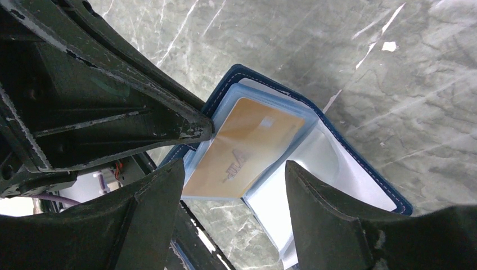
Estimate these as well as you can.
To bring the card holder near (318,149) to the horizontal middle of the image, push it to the left.
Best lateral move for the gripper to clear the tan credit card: left.
